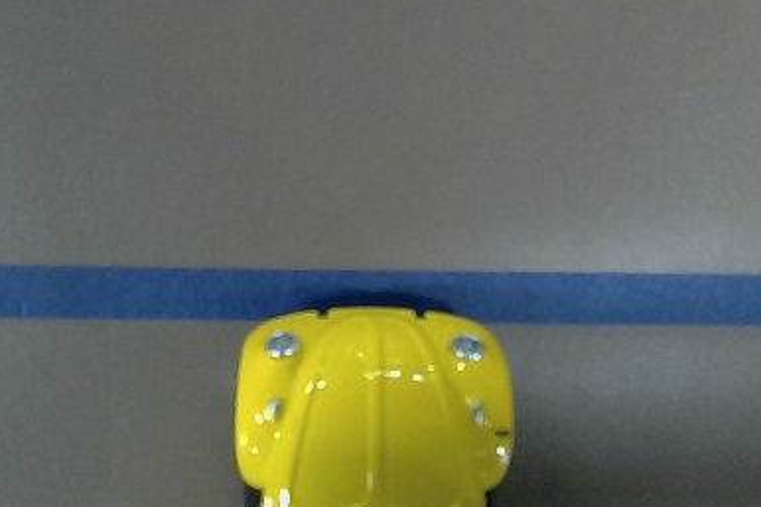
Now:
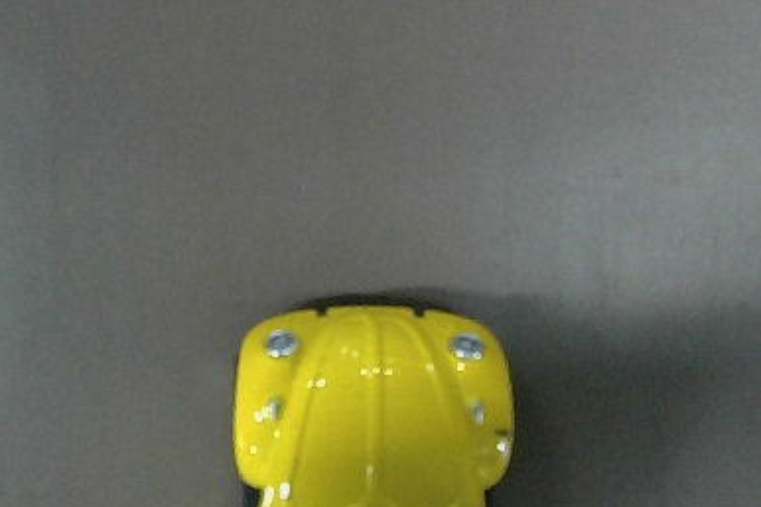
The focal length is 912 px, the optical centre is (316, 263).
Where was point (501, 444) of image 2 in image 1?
moved
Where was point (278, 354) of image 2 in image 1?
moved
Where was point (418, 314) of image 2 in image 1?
moved
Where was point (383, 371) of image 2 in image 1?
moved
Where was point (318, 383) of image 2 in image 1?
moved
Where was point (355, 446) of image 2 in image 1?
moved
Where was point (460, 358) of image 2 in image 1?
moved
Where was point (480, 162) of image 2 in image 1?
out of view
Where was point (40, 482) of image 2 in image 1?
out of view
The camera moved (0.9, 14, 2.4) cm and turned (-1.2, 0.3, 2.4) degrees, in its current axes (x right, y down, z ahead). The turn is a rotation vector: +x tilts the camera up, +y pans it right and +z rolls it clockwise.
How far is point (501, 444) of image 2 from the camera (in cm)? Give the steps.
Same point in image 1: it moved, so can't triangulate
Depth by eye ≈ 15.2 cm
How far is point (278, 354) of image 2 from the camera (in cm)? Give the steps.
Same point in image 1: it moved, so can't triangulate
Depth by eye ≈ 15.5 cm
